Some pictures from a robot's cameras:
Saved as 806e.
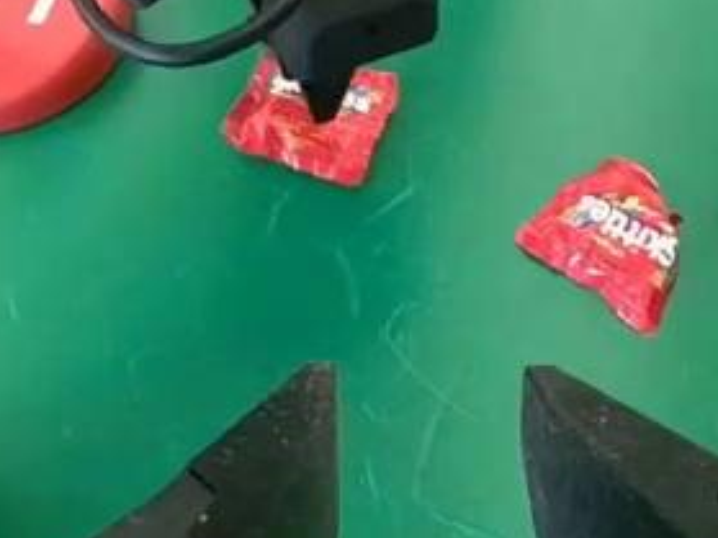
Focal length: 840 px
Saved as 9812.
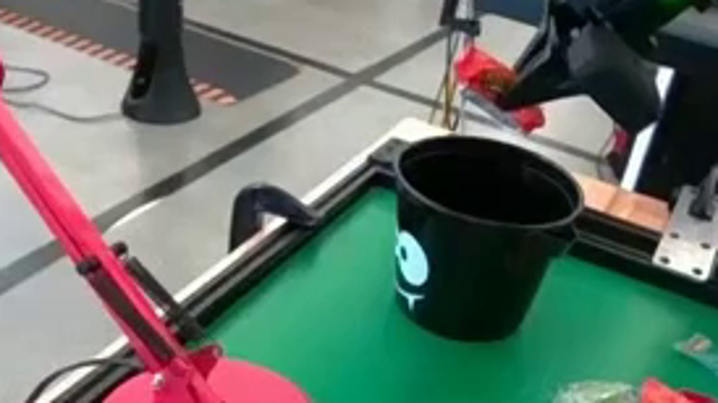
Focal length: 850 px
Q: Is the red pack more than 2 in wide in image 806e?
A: Yes
